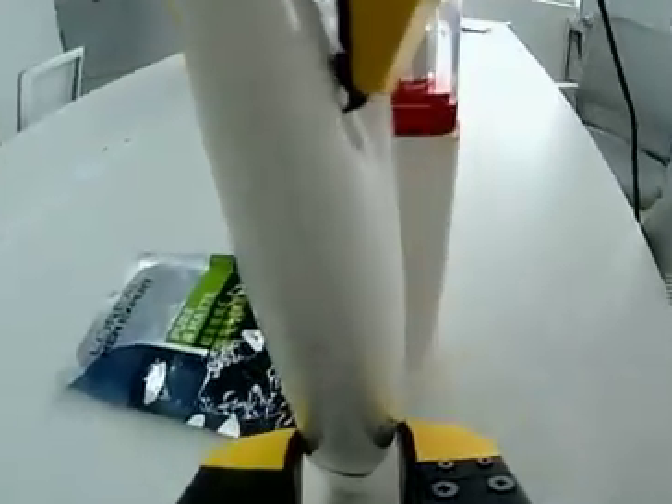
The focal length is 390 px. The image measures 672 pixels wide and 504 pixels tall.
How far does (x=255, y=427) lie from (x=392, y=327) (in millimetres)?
115

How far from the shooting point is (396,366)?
85 millimetres

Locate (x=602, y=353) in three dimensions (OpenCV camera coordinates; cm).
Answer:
(14.1, 5.5, 16.7)

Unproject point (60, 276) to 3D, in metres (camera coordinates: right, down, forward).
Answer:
(-0.221, 0.020, 0.255)

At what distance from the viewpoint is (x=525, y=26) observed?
5.862ft

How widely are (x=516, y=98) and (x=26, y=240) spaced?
0.64 meters

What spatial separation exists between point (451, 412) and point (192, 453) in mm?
117

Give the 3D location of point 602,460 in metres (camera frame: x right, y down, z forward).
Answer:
(0.117, 0.093, 0.124)

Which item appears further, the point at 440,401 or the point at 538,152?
the point at 538,152

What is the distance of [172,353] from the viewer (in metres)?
0.19

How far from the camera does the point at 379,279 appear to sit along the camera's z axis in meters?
0.07

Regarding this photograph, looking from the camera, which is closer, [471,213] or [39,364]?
[39,364]

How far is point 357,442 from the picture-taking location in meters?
0.09

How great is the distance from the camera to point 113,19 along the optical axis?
2.33m

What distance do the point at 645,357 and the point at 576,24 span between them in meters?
2.24

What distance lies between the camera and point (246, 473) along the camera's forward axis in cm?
7.8

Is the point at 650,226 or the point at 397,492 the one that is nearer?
the point at 397,492

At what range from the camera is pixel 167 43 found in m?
2.43

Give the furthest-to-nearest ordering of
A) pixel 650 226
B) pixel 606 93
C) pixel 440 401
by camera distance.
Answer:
pixel 606 93, pixel 650 226, pixel 440 401

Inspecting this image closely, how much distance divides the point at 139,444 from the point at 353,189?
6.72 inches

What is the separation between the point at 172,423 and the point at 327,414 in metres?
0.12

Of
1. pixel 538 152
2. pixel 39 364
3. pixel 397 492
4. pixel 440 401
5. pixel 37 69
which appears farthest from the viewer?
pixel 37 69

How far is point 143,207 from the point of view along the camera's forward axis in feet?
1.06
